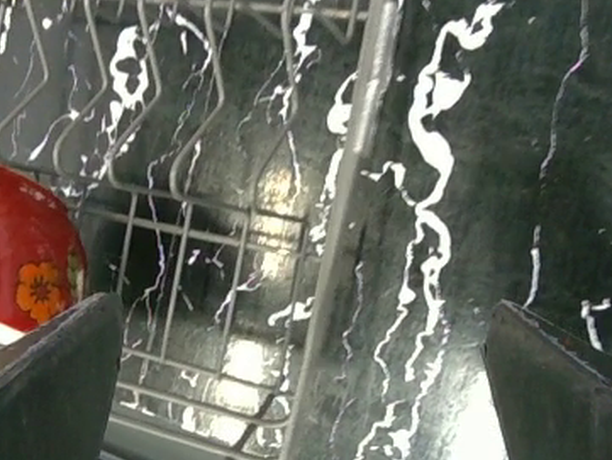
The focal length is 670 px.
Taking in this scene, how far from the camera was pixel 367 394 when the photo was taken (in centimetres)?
32.5

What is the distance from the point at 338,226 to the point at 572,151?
0.112 metres

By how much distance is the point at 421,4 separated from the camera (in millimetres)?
316

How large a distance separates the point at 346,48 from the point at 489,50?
2.68 inches

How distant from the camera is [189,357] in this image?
35.4cm

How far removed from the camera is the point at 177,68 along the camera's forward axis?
356mm

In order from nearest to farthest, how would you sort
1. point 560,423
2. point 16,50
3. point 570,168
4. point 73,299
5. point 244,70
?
point 560,423, point 73,299, point 570,168, point 244,70, point 16,50

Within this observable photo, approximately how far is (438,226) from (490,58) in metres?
0.081

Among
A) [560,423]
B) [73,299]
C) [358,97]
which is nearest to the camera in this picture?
[560,423]

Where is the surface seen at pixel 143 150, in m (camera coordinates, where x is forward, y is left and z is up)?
(0.362, 0.089, 0.043)

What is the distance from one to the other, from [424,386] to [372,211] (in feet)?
0.286

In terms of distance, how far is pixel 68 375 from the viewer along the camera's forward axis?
11.8 centimetres

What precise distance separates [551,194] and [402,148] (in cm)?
7.1

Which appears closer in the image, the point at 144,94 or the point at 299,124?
the point at 299,124

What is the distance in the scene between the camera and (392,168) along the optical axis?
1.052 ft

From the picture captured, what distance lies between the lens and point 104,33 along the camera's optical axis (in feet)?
1.212

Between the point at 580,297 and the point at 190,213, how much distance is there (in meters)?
0.196

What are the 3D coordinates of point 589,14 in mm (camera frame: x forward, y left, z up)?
(293, -126, 96)

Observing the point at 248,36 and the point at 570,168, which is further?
the point at 248,36

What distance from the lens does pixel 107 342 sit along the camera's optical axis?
14.1cm

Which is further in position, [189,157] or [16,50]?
[16,50]

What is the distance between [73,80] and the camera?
0.376 metres

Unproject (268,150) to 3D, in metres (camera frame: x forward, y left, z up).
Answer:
(0.340, 0.019, 0.041)
